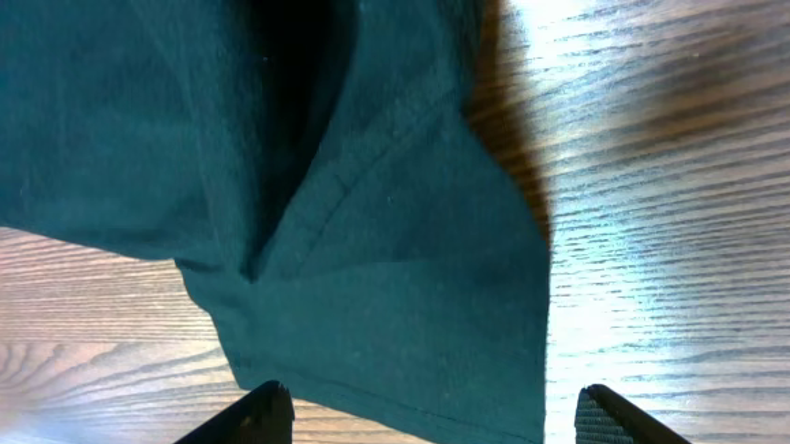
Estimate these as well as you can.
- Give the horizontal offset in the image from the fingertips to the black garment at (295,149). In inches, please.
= 2 to the left
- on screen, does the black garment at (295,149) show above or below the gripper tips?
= above
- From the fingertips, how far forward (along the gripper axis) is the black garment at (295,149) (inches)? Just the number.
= 3
